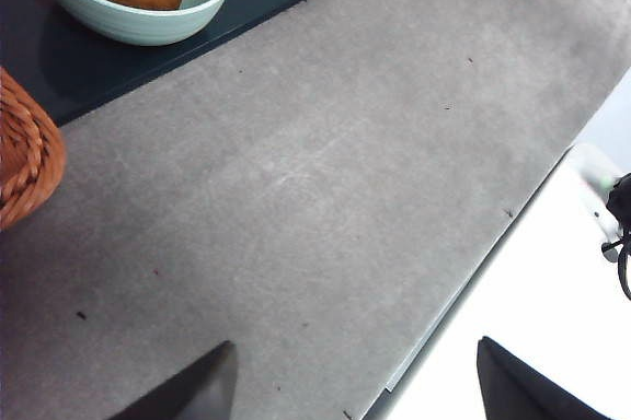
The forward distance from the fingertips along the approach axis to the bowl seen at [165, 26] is 0.214 metres.
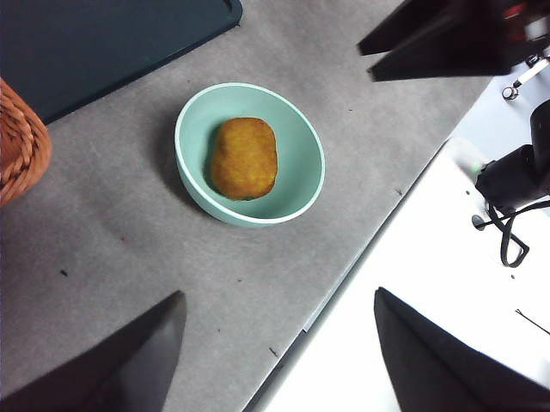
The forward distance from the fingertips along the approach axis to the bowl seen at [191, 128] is 0.203 metres.
